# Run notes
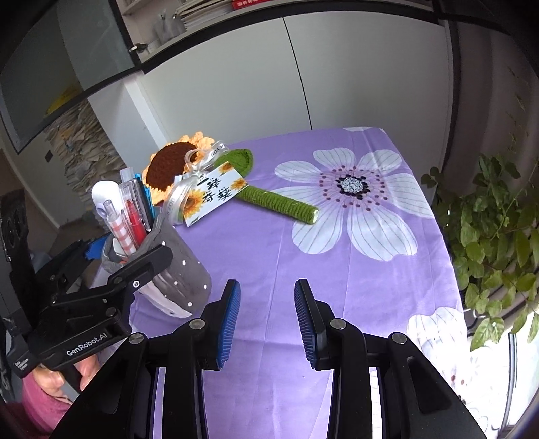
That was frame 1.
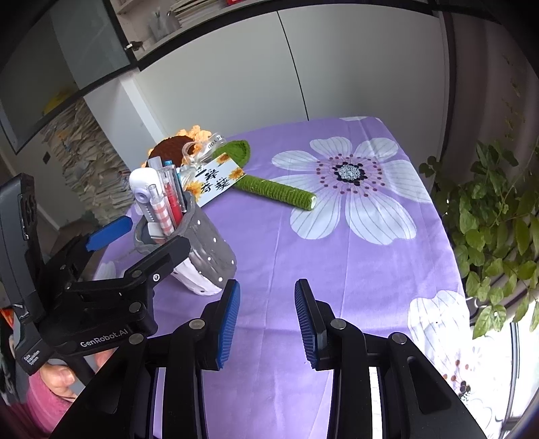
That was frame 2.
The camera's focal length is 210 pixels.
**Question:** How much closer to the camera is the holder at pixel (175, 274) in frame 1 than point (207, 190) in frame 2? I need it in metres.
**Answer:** 0.142 metres

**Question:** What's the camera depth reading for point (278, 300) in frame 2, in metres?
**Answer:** 0.195 metres

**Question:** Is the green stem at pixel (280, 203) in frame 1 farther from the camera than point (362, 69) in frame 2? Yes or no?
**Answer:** no

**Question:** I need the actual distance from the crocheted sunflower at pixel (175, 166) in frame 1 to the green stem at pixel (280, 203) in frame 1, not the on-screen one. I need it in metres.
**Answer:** 0.232 metres

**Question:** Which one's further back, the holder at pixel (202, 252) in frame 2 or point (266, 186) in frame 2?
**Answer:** point (266, 186) in frame 2

